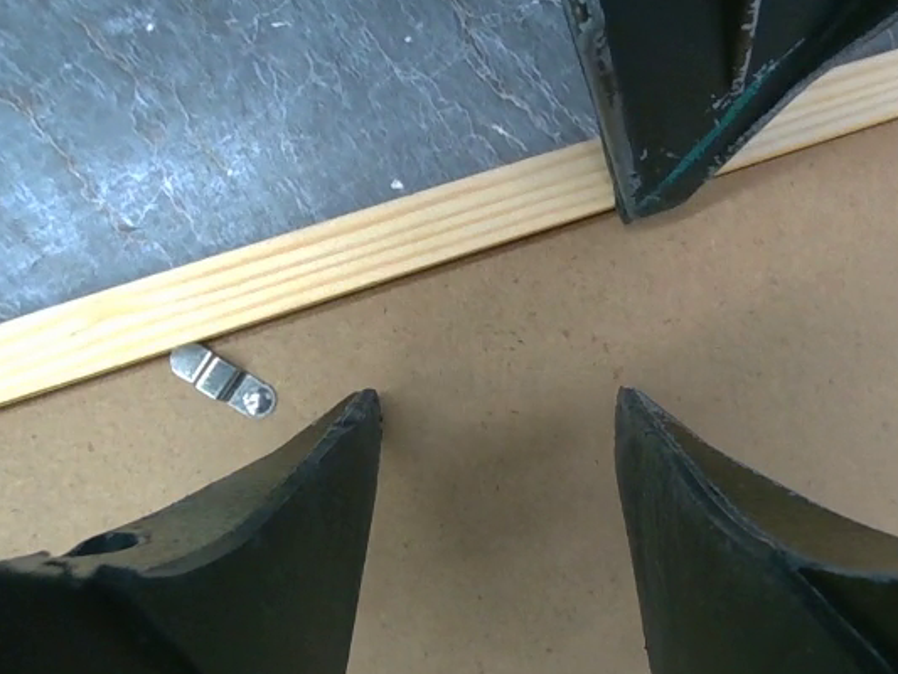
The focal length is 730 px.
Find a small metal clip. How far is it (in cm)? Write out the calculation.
Pixel: (199, 368)
Opposite edges: (171, 351), (272, 410)
Apparent size = √((272 − 171)² + (410 − 351)²) = 117 px
True size ≈ 2.4 cm
Depth = focal length × true size ÷ apparent size = 730 × 2.4 ÷ 117 = 15.0 cm
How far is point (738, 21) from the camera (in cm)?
10.4
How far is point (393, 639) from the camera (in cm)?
15.7
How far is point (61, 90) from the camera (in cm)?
15.7
